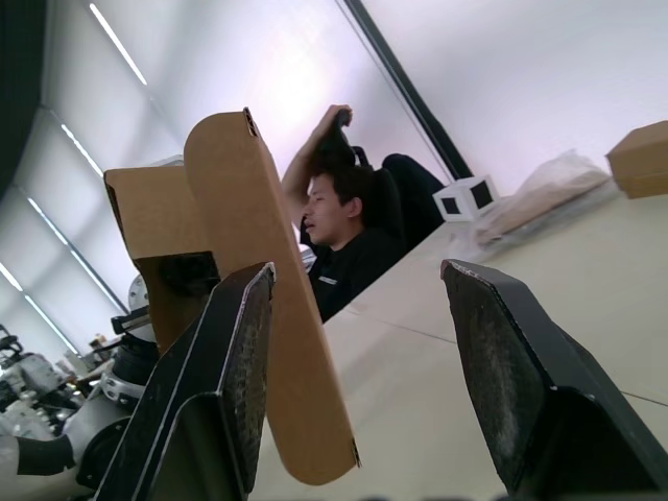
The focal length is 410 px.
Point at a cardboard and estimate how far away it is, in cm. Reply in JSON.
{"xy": [231, 169], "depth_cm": 12.0}
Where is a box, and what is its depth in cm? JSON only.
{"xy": [639, 161], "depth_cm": 47.9}
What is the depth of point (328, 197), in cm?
104.6
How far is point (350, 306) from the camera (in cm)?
78.2
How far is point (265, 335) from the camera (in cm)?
9.3
